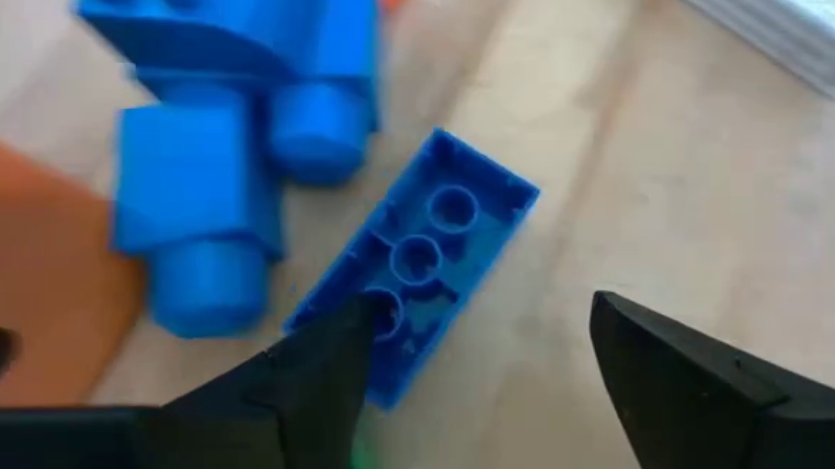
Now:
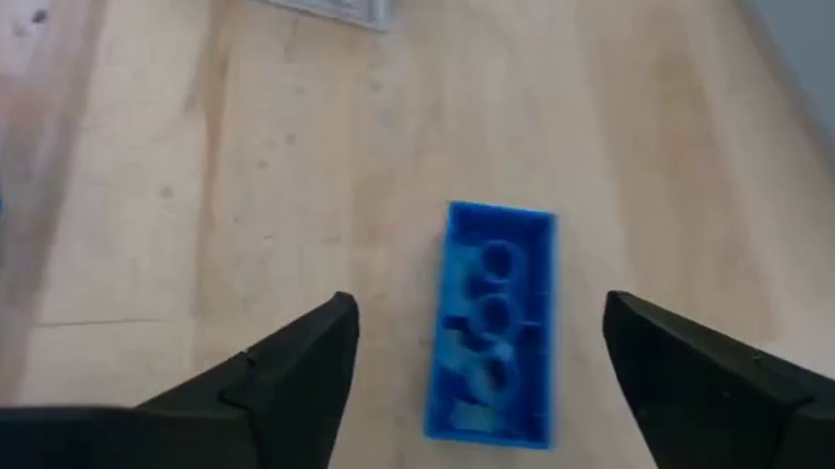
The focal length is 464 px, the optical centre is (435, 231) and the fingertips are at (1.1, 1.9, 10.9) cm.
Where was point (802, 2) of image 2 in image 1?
out of view
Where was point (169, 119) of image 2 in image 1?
[556, 106]
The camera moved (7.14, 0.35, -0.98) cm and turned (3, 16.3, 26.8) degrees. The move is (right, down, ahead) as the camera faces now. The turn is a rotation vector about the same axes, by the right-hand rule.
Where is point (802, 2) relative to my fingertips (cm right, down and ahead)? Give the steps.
Match in image 1: out of view, so can't triangulate
Estimated depth ≈ 17.9 cm
Right of the camera ≈ 14.3 cm
Down from the camera ≈ -9.0 cm
Offset = (right, down, depth) − fingertips = (14.3, -9.0, 17.9) − (1.1, 1.9, 10.9) = (13.2, -10.9, 7.0) cm
Between the fingers? no
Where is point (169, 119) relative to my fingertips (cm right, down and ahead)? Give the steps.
Match in image 1: (556, 106)
Lens distortion: small
Corrected for the turn = (556, 106) rotated by (-3, -16.3, -26.8) degrees = (364, 123)
Disparity in x = 364 − 169 = 195 px
Pixels from centre = 364 − 435 = -71 px
Depth = (focal length × move right − pixels from centre × move ahead) / disparity = (464 × 7.14 − (-71) × (-0.98)) / 195 = (3312.96 − 69.58) / 195 = 3243.38 / 195 = 16.6 cm
Right of the camera = (x − centre x) × depth / focal length = (169 − 435) × 16.6 / 464 = -9.5 cm
Down from the camera = (y − centre y) × depth / focal length = (119 − 231) × 16.6 / 464 = -4.0 cm
Offset = (right, down, depth) − fingertips = (-9.5, -4.0, 16.6) − (1.1, 1.9, 10.9) = (-10.6, -5.9, 5.7) cm
Between the fingers? no
